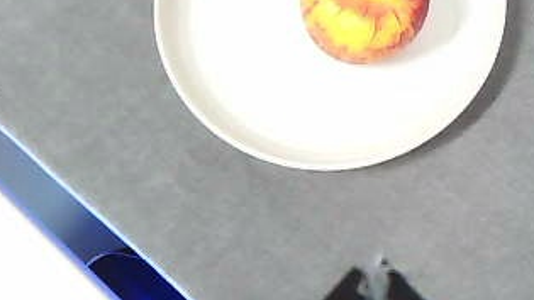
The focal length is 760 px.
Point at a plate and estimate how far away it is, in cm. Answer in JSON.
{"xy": [250, 73], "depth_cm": 44.6}
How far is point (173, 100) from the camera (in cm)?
44.8
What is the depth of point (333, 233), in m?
0.42
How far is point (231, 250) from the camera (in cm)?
42.3
